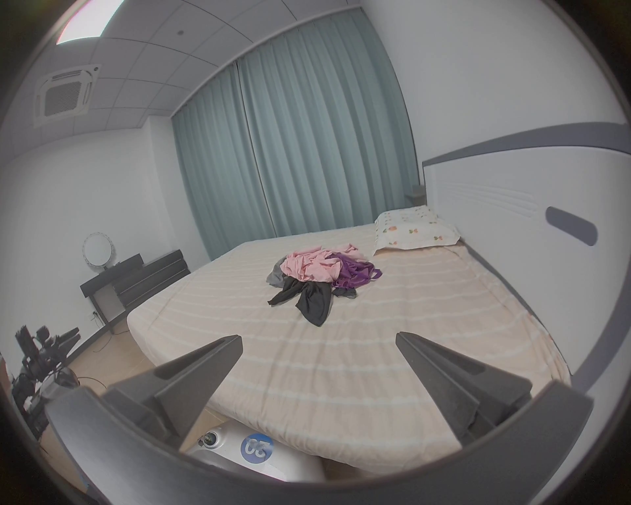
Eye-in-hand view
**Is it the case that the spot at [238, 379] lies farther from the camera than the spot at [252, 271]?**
No.

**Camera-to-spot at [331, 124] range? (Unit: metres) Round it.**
That's 1.4 m.

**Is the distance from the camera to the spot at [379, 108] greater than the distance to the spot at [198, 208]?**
No.

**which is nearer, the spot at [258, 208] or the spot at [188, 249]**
Looks like the spot at [258, 208].

